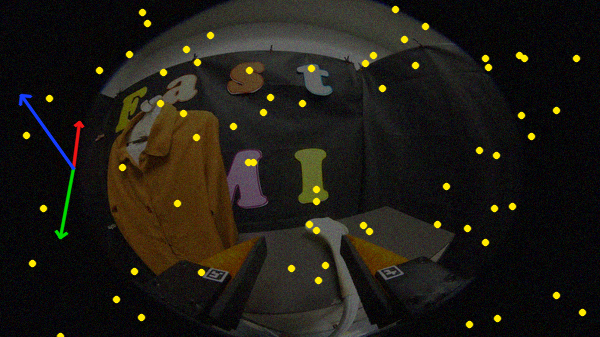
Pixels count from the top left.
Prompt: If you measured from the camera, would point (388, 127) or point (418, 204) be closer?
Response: point (418, 204)

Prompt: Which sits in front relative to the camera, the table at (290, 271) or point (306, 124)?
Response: table at (290, 271)

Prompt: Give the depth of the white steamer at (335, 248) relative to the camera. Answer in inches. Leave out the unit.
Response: 10.2

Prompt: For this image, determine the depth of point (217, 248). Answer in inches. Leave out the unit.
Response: 10.4

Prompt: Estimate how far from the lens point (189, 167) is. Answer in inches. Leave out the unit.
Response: 9.7

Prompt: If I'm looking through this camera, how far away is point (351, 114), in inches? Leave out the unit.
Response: 34.3

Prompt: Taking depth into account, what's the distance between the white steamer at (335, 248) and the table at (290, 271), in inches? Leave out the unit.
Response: 4.2

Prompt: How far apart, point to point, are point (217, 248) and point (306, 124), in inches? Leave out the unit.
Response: 29.7

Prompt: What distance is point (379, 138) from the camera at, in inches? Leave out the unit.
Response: 33.8

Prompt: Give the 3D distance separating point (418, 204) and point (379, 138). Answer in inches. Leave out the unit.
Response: 20.8

